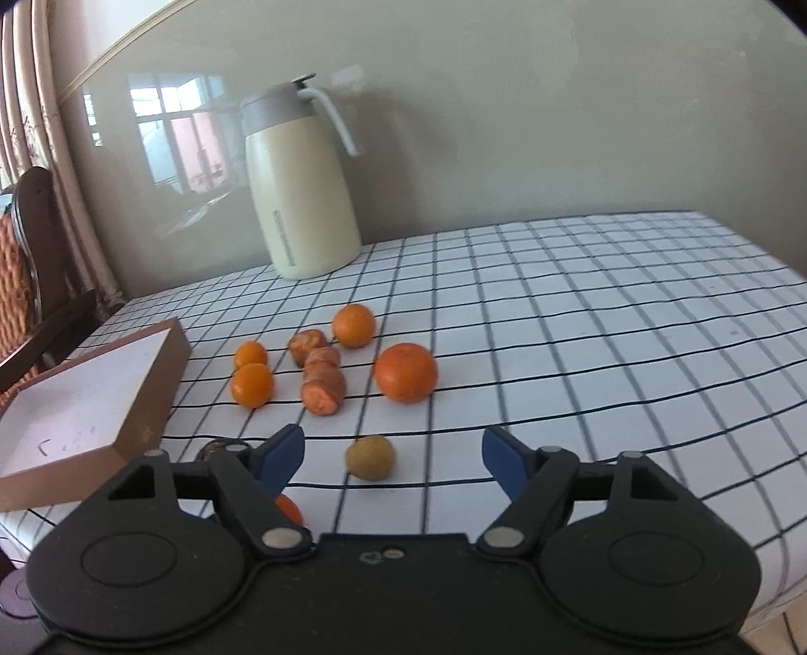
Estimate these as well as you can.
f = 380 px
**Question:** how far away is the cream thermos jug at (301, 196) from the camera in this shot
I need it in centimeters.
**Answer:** ~44.0 cm

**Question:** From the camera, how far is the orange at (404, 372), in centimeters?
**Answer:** ~23.7 cm

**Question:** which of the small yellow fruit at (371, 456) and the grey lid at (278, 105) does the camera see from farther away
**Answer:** the grey lid

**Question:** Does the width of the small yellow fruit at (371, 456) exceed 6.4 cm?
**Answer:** no

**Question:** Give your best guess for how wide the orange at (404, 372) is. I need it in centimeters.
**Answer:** ~4.1 cm

